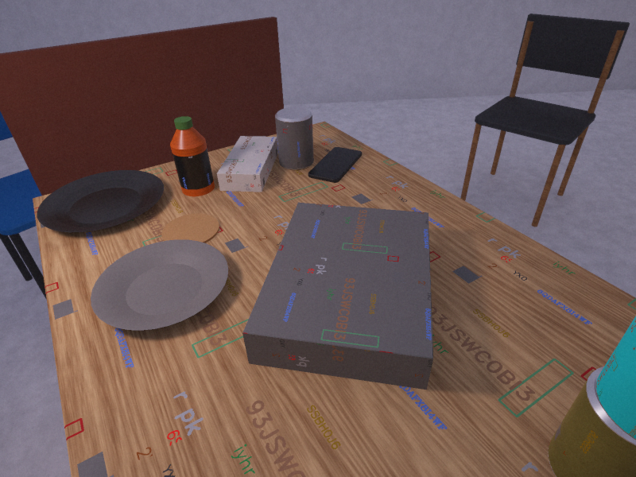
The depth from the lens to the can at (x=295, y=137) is 82 cm.
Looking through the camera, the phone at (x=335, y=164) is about 87 cm away.
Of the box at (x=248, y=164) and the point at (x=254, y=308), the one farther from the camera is the box at (x=248, y=164).
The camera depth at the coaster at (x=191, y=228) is 70 cm.
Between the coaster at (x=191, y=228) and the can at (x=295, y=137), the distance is 27 cm.
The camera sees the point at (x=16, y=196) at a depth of 152 cm.
